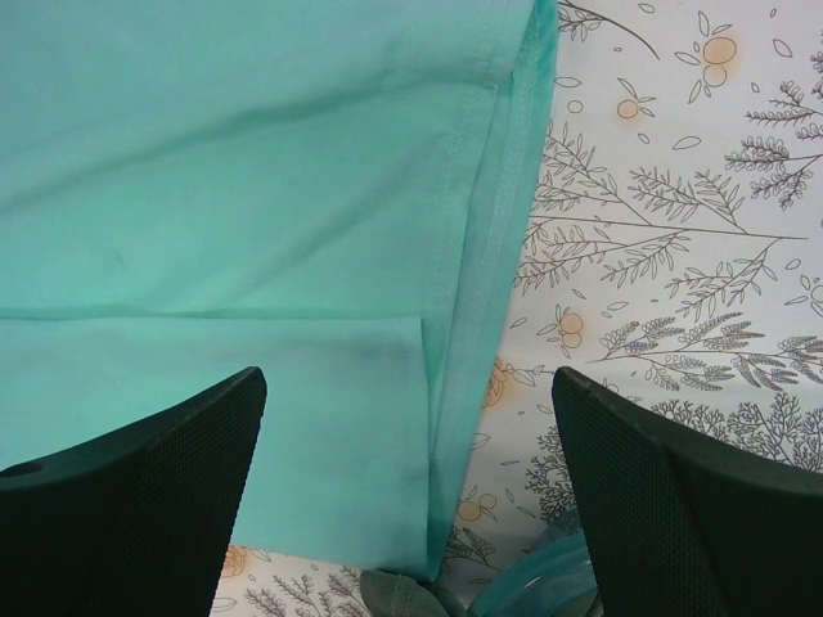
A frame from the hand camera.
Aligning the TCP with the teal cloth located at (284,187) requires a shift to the left.
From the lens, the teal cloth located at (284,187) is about 24.5cm away.
